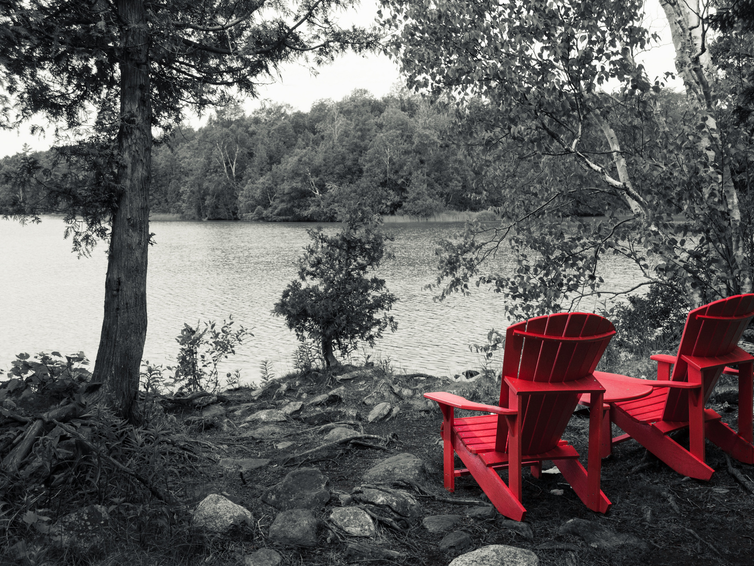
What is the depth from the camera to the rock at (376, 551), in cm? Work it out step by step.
Opposite edges: (345, 553), (402, 553)
True span parallel to the image plane ≈ 24.7 cm
Apparent span = 402 − 345 = 57 px
Focal length ≈ 590 px
Depth = focal length × true span ÷ apparent span = 590 × 24.7 ÷ 57 = 255.7 cm
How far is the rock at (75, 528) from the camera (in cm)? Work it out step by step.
Opposite edges: (52, 541), (109, 516)
True span parallel to the image plane ≈ 26.3 cm
Apparent span = √((109 − 52)² + (541 − 516)²) = 62 px
Depth = focal length × true span ÷ apparent span = 590 × 26.3 ÷ 62 = 250.3 cm
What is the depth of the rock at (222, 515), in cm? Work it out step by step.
Opposite edges: (193, 511), (253, 525)
True span parallel to the image plane ≈ 28.3 cm
Apparent span = √((253 − 193)² + (525 − 511)²) = 62 px
Depth = focal length × true span ÷ apparent span = 590 × 28.3 ÷ 62 = 269.3 cm
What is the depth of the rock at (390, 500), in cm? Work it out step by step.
Opposite edges: (353, 489), (421, 511)
True span parallel to the image plane ≈ 36.9 cm
Apparent span = √((421 − 353)² + (511 − 489)²) = 71 px
Depth = focal length × true span ÷ apparent span = 590 × 36.9 ÷ 71 = 306.6 cm
